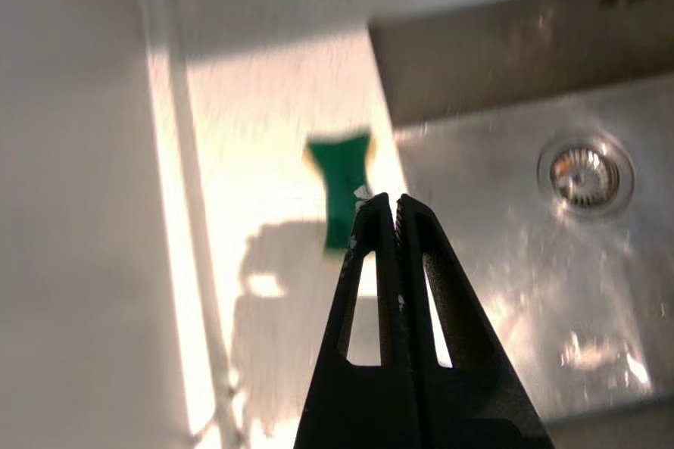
> Suppose a detector swapped the horizontal pixel positions of the round drain and the sponge, with x growing rightward. Would the x-value it gives the round drain be too small or too large? Answer in JSON.
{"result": "too small"}
> In a depth visualization where nearer surfaces are drawn brighter, which would appear brighter, the round drain or the sponge? Answer in JSON.
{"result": "the sponge"}
> If you moved straight from the lens to each object at the same pace, which trip, to the sponge or the round drain, would be quicker? Answer in JSON.
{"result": "the sponge"}
> Sorting the sponge and the round drain by pixel x in descending order, which comes first, the sponge or the round drain? Answer in JSON.
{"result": "the round drain"}
